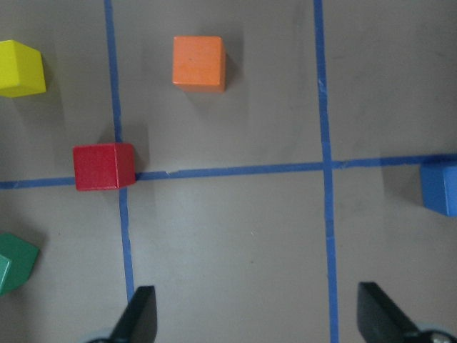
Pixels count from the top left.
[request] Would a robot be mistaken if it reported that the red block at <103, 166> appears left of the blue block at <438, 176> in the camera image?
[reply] no
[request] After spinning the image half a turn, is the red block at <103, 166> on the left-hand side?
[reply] no
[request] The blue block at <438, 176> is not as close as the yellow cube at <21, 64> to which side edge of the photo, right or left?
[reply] left
